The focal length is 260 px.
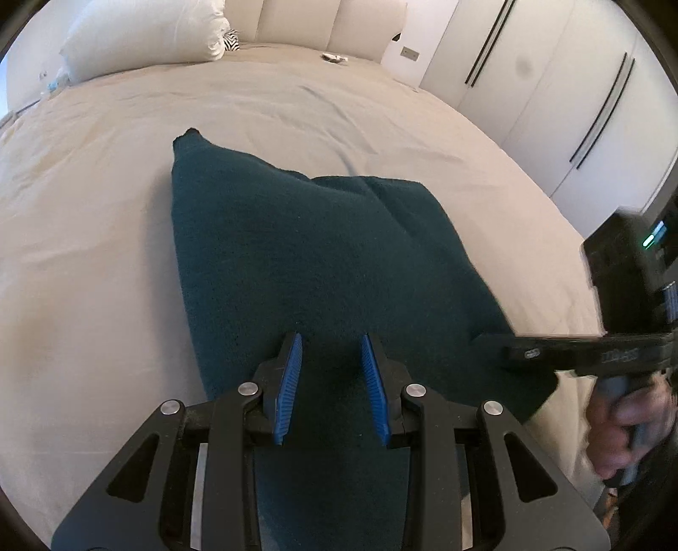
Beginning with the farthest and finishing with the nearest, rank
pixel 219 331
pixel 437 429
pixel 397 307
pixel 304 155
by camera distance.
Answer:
pixel 304 155 → pixel 397 307 → pixel 219 331 → pixel 437 429

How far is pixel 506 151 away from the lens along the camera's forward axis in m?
1.571

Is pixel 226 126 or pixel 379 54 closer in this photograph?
pixel 226 126

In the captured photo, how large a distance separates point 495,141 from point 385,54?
120.4cm

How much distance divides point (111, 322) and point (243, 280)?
0.101 meters

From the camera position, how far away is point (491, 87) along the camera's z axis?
143.5cm

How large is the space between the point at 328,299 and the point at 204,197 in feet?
0.356

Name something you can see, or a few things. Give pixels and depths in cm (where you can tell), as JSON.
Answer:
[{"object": "dark teal fleece cloth", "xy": [296, 254], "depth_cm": 15.8}, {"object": "beige bed sheet", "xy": [84, 254]}, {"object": "white pillow", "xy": [148, 38]}]

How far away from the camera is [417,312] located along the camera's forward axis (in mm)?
178

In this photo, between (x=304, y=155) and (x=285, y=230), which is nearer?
(x=285, y=230)

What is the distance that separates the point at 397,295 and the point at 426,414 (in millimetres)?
117

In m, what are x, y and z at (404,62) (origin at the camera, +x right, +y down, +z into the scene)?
(0.649, -1.958, 1.761)

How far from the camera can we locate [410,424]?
0.066 meters

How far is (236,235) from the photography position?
0.150 metres

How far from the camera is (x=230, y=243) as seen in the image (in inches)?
5.78

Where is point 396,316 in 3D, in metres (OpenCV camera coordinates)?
(0.042, 0.027, 0.170)

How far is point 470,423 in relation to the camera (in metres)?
0.064

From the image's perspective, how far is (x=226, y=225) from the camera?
0.497ft
